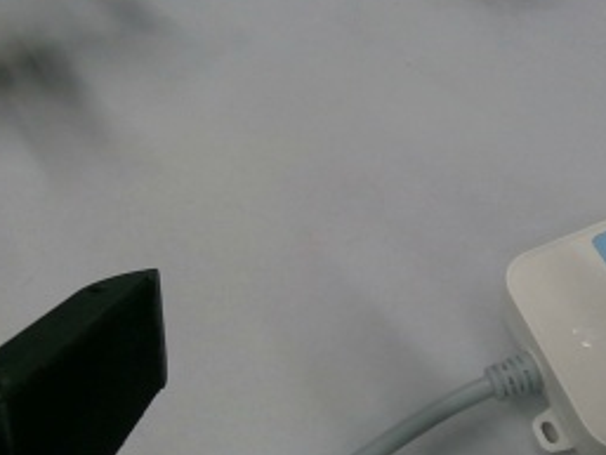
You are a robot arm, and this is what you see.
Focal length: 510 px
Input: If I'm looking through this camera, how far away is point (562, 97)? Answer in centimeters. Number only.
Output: 23.9
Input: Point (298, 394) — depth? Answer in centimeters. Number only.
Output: 19.9
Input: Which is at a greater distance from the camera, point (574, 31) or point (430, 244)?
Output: point (574, 31)
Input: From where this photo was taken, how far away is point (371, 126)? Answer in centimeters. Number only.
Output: 26.5
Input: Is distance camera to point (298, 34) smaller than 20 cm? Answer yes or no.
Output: No
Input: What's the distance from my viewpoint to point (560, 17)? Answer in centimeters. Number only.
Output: 26.9
